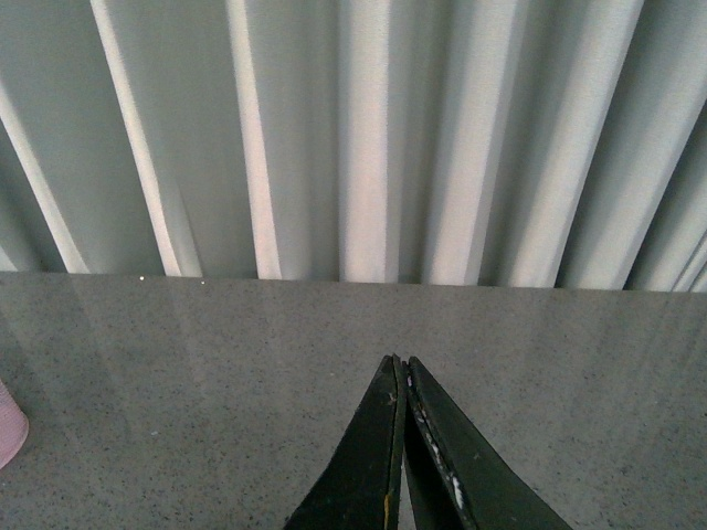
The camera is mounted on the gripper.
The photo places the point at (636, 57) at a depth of 17 inches.
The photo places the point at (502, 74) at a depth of 17 inches.
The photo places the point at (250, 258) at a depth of 24 inches.
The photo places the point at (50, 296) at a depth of 21 inches.
